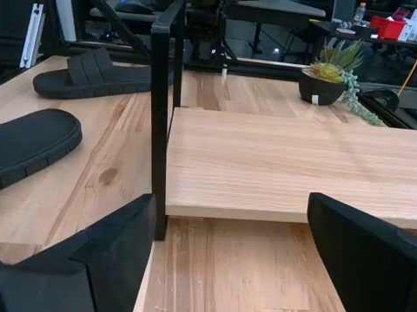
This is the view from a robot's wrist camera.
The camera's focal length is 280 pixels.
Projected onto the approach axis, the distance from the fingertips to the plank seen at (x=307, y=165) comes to 7.7 inches.
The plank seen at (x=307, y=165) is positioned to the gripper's right.
